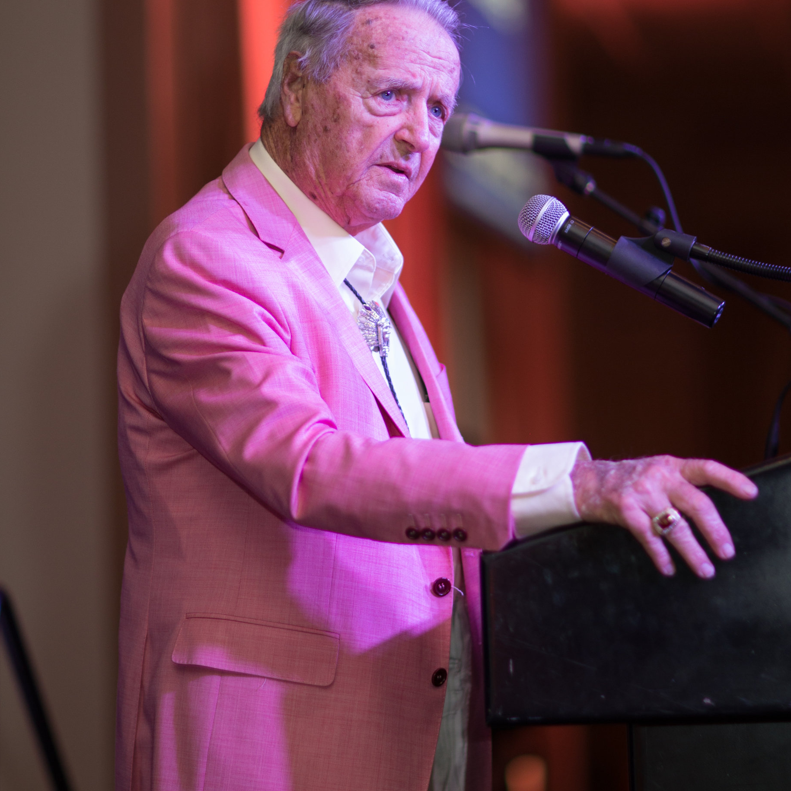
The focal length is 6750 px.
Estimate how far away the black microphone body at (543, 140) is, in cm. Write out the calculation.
Edge pixels: (447, 120), (640, 157)
Real size parallel to the image plane: about 17.7 cm
Size in pixels = sqrt((640 - 447)^2 + (157 - 120)^2) = 197 px
Depth = focal length * real size / size in pixels = 6750 * 17.7 / 197 = 606.5 cm
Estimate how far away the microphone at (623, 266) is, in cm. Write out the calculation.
Edge pixels: (522, 208), (724, 308)
Real size parallel to the image plane: about 19.2 cm
Size in pixels = sqrt((724 - 522)^2 + (308 - 208)^2) = 225 px
Depth = focal length * real size / size in pixels = 6750 * 19.2 / 225 = 576.0 cm
